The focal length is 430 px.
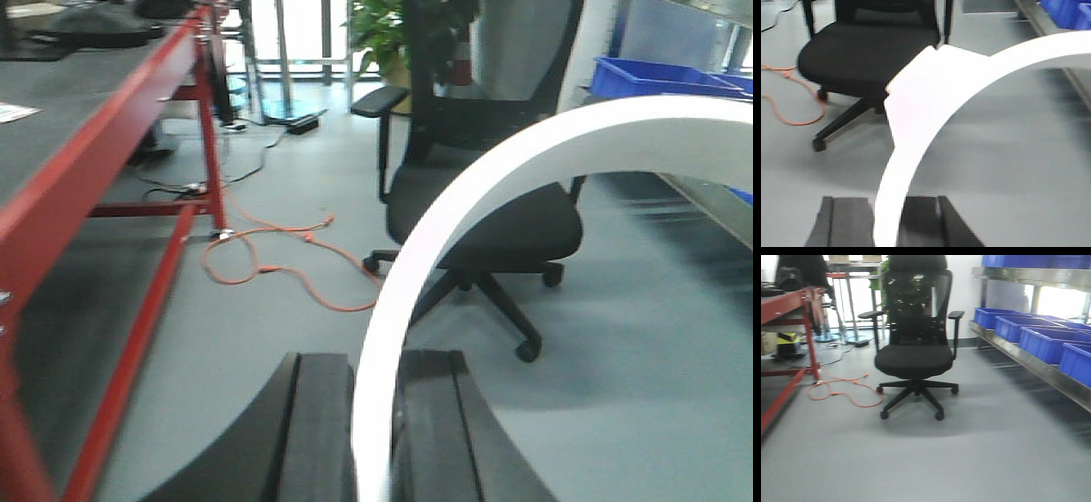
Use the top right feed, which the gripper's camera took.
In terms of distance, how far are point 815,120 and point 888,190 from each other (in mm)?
1850

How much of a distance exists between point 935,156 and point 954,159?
0.281 feet

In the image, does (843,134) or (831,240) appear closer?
(831,240)

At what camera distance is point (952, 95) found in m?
0.097

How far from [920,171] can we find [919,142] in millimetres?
1669

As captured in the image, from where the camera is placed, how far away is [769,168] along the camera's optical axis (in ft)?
5.334

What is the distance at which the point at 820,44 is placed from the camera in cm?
170.4

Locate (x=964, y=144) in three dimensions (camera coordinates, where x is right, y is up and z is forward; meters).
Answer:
(0.160, -0.085, 1.819)

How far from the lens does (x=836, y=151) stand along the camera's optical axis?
5.640 feet

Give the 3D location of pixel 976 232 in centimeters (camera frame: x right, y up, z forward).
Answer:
(16.9, -37.2, 151.9)

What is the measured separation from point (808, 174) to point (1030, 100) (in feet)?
3.679

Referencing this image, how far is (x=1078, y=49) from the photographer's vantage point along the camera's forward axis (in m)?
0.103

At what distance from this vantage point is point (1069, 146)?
186.1cm

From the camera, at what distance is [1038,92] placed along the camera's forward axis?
2.218m

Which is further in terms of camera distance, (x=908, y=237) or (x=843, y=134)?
(x=843, y=134)

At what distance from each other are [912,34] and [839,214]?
1.771 m

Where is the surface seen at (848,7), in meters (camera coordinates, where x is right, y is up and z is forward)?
(-0.355, 0.534, 1.955)

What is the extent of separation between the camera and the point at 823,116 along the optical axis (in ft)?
6.251

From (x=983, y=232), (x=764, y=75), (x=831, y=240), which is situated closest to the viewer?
(x=831, y=240)

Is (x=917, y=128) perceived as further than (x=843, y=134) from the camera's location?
No

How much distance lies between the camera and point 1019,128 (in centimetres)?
194.0

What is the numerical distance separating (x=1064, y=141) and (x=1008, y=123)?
0.774 feet

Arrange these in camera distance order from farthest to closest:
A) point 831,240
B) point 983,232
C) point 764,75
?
point 764,75 → point 983,232 → point 831,240
